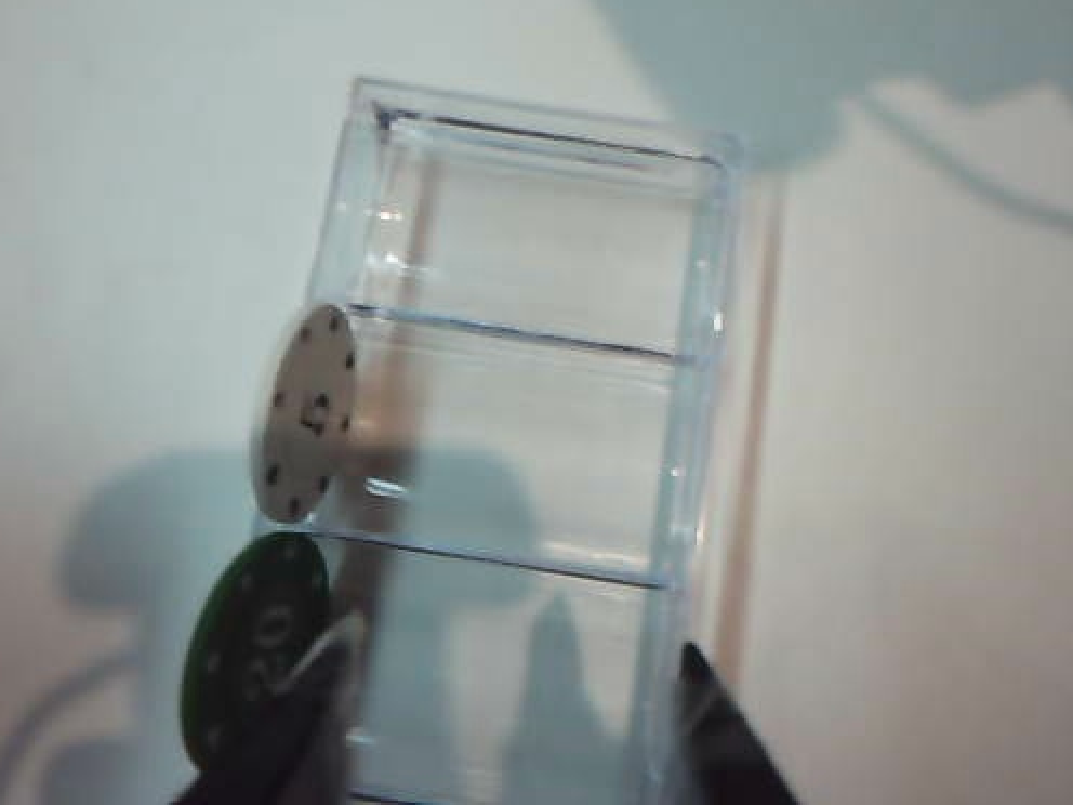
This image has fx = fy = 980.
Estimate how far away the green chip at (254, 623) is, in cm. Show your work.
Actual span: about 3.5 cm
Endpoints: (183, 718), (314, 546)
Apparent span = sqrt((314 - 183)^2 + (718 - 546)^2) = 216 px
Depth = focal length * actual span / apparent span = 980 * 3.5 / 216 = 15.9 cm
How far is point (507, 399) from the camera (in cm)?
19.5
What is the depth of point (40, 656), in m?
0.182
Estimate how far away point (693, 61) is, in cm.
21.4
